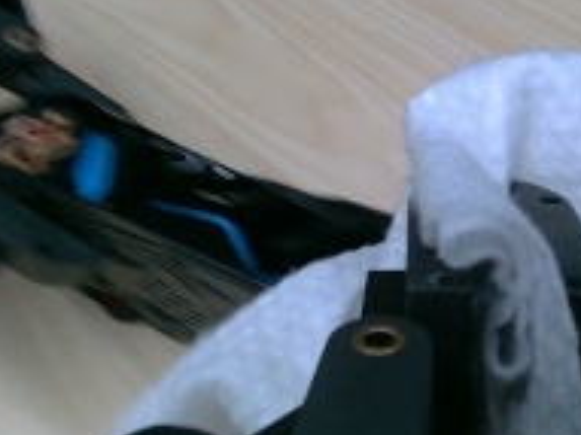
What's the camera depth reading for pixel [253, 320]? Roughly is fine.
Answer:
It's roughly 100 mm from the lens.
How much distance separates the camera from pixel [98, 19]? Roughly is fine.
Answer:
It's 307 mm away.
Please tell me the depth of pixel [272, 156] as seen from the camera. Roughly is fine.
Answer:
Pixel [272, 156] sits about 234 mm away.
